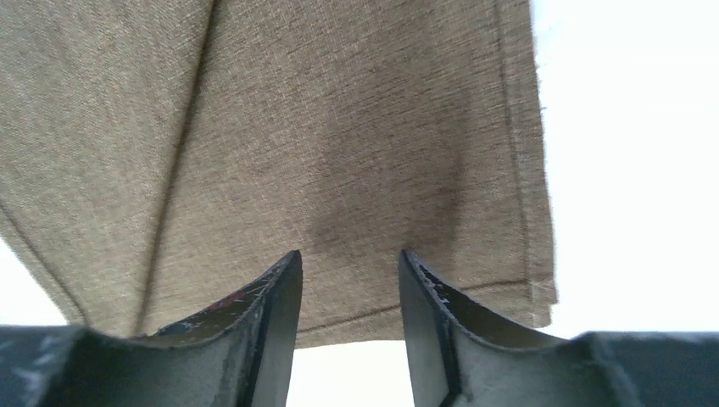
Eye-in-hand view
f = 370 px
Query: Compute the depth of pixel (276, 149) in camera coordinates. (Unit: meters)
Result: 0.147
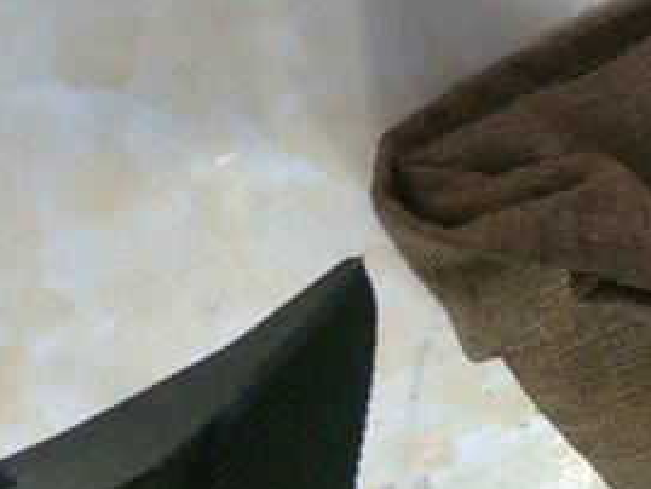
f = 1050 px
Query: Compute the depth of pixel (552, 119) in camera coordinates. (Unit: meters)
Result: 0.170
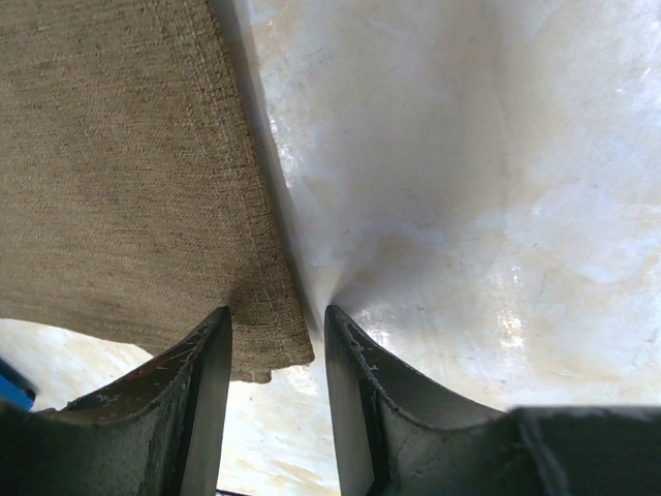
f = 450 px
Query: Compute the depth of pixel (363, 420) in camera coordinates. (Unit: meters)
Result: 0.077
